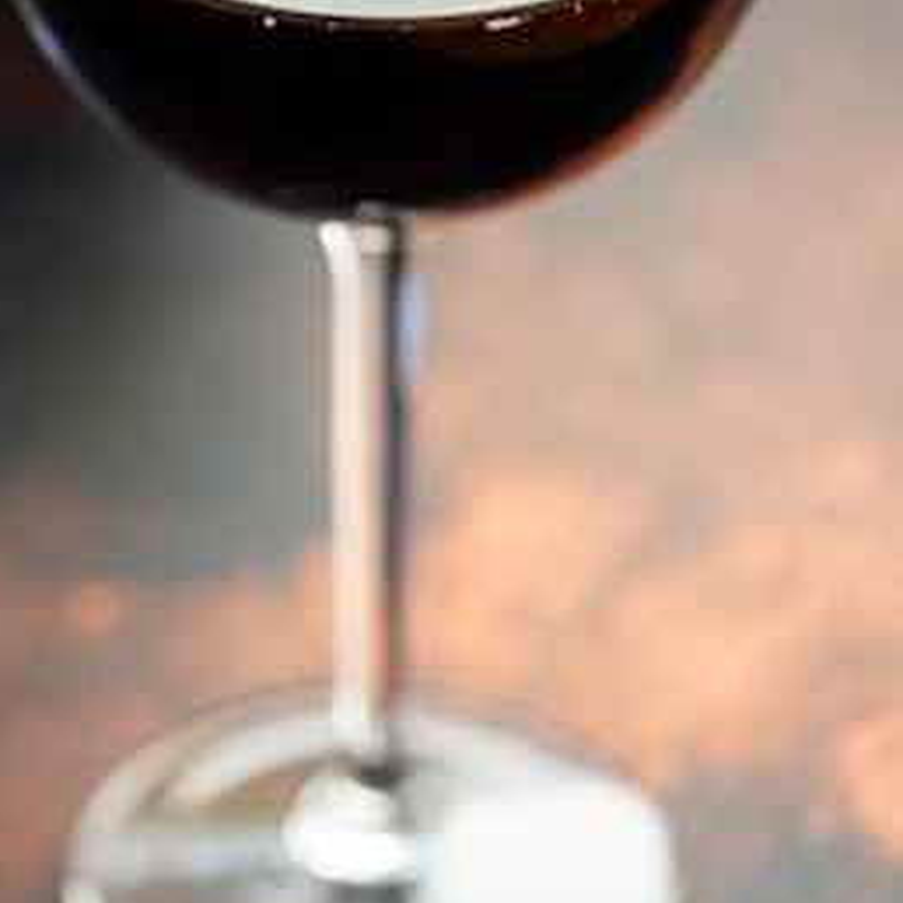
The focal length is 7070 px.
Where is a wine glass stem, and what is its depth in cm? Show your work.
Position in the image: (372, 484)
Edges: (372, 218), (372, 785)
Span in pixels = 785 − 218 = 567 px
True span ≈ 6.8 cm
Depth = focal length × true span ÷ span in pixels = 7070 × 6.8 ÷ 567 = 84.8 cm
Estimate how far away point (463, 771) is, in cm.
87.7
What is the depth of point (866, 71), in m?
0.967
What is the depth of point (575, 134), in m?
0.791
